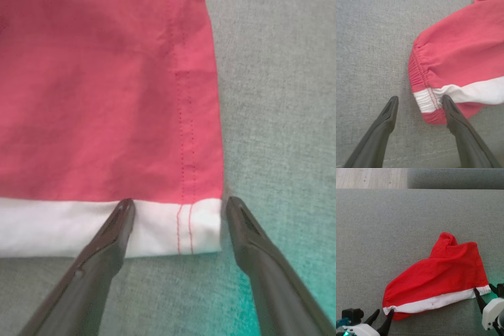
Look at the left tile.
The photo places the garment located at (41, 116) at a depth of 10 centimeters.
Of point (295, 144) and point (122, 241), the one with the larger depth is point (295, 144).
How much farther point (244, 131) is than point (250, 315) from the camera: 3 centimeters.
